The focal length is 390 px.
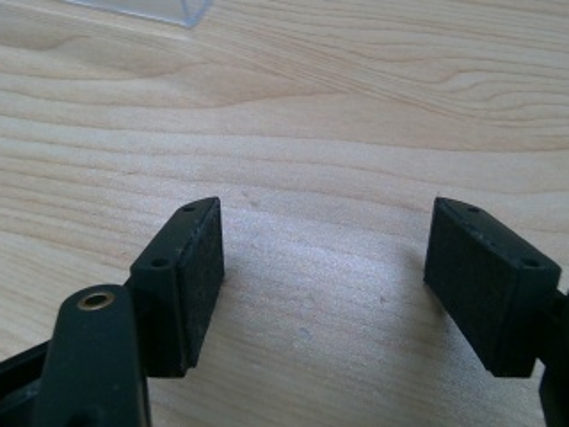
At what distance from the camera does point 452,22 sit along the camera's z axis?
0.533 ft

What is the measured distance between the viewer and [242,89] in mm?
145

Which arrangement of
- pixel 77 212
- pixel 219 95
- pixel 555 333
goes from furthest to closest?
pixel 219 95
pixel 77 212
pixel 555 333

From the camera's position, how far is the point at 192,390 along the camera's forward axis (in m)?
0.096

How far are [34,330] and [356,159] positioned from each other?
0.349ft

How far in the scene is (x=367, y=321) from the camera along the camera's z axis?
0.104 metres

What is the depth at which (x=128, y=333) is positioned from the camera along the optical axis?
2.23 inches

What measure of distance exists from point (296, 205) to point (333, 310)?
0.113 ft

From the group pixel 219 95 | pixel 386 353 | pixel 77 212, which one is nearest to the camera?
pixel 386 353

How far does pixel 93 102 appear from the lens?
143 millimetres

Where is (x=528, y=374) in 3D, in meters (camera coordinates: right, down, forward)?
(0.046, 0.030, 0.071)

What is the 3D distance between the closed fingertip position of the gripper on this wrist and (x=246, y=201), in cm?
2.8

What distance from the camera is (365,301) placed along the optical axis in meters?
0.106

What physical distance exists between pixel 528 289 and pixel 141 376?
0.208 ft

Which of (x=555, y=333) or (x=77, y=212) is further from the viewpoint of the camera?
(x=77, y=212)

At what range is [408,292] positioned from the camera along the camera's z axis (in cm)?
10.7

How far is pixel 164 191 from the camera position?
0.409 feet

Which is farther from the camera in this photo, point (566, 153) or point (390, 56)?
point (390, 56)

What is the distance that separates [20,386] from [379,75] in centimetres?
14.1

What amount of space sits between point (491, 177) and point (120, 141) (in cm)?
12.6

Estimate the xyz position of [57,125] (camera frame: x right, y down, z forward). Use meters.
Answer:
(-0.080, -0.031, 0.138)

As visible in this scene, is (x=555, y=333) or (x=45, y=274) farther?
(x=45, y=274)

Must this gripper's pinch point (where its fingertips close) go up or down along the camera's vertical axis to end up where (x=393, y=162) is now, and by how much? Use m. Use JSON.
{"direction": "up", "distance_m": 0.023}

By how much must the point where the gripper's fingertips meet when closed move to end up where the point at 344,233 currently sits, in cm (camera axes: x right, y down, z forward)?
(0.6, 0.0, 0.4)

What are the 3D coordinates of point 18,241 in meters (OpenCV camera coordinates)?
(-0.080, 0.008, 0.117)

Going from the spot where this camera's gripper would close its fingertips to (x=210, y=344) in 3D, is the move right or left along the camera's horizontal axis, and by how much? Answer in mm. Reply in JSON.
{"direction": "left", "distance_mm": 31}

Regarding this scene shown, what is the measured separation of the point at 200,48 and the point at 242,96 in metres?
0.032
